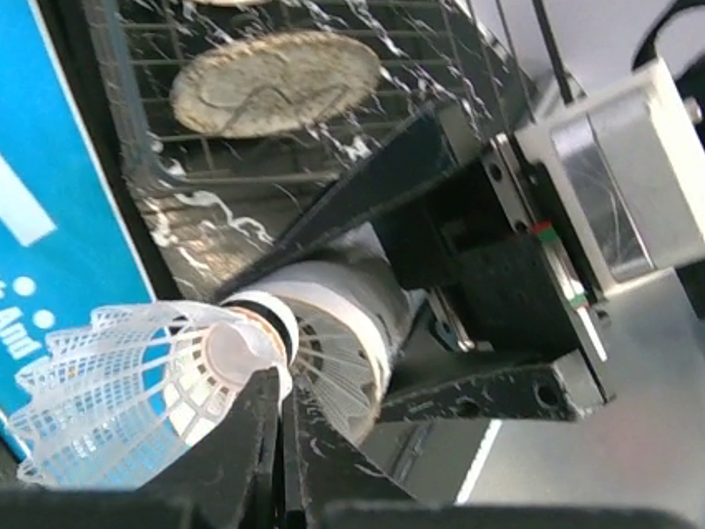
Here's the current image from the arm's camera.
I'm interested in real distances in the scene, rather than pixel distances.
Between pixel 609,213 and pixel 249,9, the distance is 474 mm.
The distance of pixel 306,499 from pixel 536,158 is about 162 mm.
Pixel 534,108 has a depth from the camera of 770 mm.
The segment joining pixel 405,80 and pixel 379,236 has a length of 411 mm.
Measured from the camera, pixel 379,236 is 283 mm away.
